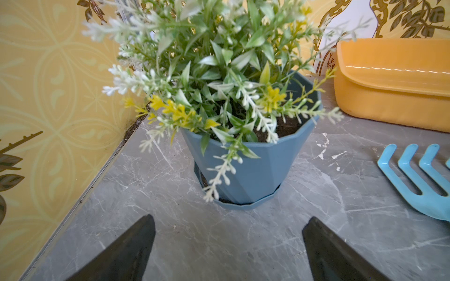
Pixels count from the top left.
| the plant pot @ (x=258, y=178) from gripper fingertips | 51 millimetres |
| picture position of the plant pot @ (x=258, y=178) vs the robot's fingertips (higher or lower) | higher |
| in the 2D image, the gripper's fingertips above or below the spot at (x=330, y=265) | above |
